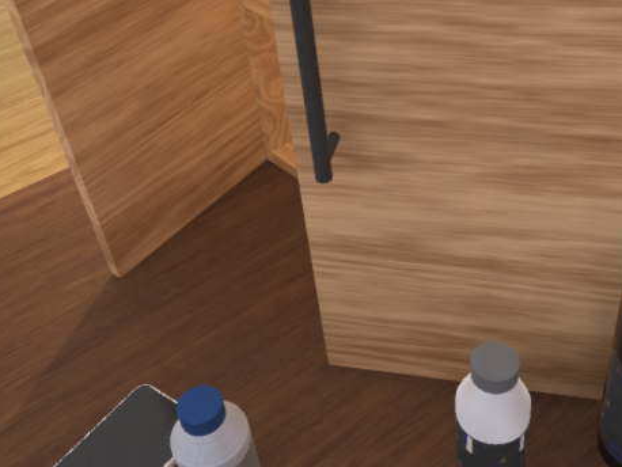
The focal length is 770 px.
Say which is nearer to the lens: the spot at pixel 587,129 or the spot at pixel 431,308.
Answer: The spot at pixel 587,129.
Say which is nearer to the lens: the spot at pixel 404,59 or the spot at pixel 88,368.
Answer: The spot at pixel 404,59.
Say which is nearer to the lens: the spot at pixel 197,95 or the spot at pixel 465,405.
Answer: The spot at pixel 465,405.
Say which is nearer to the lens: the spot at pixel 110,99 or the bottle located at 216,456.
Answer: The bottle located at 216,456.
